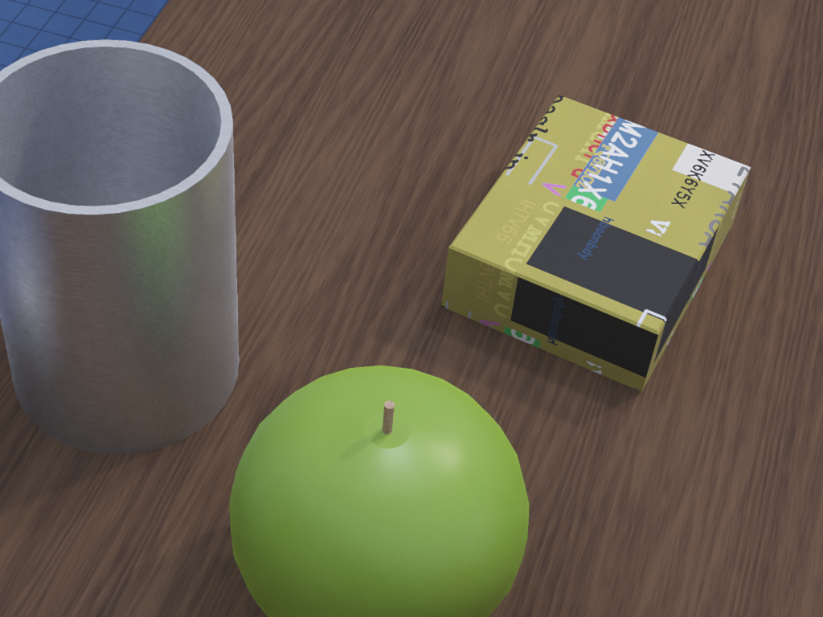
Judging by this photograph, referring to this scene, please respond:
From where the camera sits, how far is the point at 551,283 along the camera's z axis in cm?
46.9

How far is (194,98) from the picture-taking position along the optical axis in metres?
0.423

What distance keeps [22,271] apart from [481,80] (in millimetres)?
235

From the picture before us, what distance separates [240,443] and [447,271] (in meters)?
0.087

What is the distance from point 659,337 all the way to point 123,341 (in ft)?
0.534

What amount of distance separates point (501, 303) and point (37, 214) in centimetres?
16.2

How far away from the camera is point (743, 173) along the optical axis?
0.510 meters

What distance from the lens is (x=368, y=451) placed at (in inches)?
14.49

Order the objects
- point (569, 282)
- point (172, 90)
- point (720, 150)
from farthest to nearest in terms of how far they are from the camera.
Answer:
point (720, 150)
point (569, 282)
point (172, 90)

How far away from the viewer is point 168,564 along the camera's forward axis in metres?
0.426

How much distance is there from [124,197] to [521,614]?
6.83 inches

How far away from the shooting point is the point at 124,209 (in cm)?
37.9

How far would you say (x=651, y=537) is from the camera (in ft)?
1.455

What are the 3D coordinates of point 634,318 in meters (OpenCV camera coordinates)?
(0.068, 0.003, 0.462)

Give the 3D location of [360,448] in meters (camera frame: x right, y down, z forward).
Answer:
(-0.012, 0.034, 0.369)

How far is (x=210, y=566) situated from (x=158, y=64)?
142 millimetres

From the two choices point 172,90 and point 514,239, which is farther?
point 514,239

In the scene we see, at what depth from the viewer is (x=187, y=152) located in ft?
1.448

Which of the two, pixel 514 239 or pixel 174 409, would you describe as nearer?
pixel 174 409

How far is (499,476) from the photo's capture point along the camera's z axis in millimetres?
378

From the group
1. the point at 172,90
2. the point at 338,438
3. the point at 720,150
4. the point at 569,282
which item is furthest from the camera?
the point at 720,150

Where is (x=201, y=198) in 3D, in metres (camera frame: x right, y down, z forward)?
(-0.055, -0.029, 0.392)
